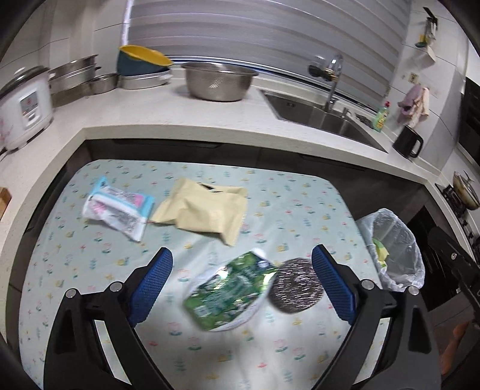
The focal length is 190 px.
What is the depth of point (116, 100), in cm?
48.2
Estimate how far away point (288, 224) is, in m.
0.327
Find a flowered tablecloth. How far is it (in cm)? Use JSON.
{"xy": [285, 204], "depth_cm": 36.2}
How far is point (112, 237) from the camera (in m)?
0.242
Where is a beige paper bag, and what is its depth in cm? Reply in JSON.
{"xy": [204, 210], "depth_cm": 27.3}
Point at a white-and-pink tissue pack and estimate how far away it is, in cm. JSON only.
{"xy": [118, 207], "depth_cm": 23.3}
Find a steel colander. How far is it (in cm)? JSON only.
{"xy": [217, 79], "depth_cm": 47.5}
